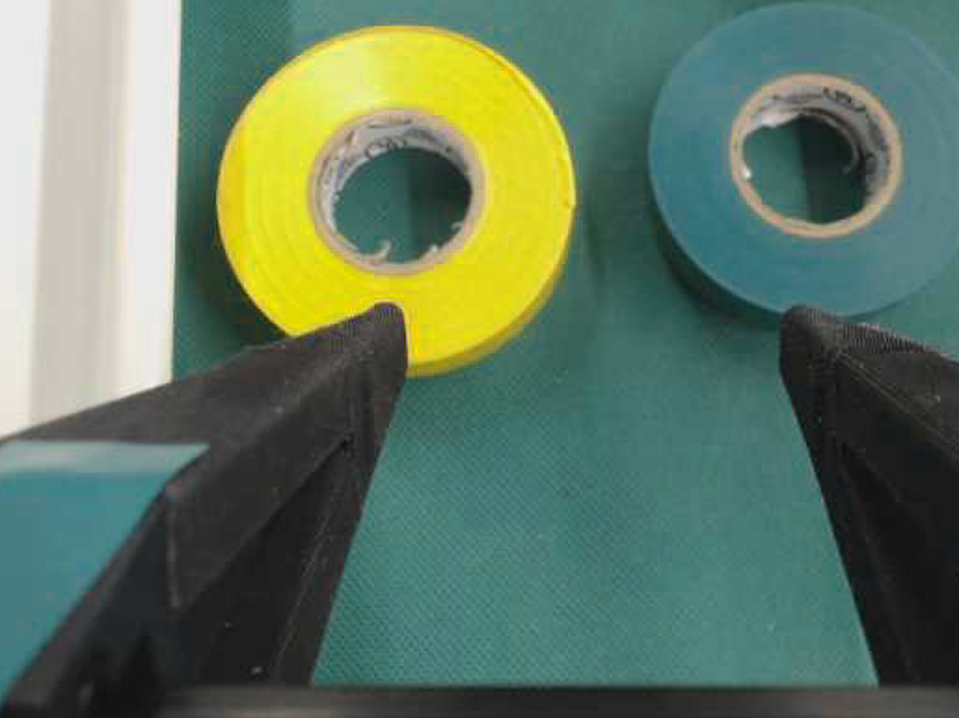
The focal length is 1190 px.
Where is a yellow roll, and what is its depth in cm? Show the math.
Location: (373, 90)
Edge pixels: (231, 137), (567, 247)
Apparent span = √((567 - 231)² + (247 - 137)²) = 354 px
True span ≈ 7.3 cm
Distance = focal length × true span / apparent span = 1190 × 7.3 / 354 = 24.5 cm
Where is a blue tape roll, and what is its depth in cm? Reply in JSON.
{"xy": [837, 66], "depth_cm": 25.5}
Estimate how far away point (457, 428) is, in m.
0.251
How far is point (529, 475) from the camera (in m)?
0.249
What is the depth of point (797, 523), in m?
0.248
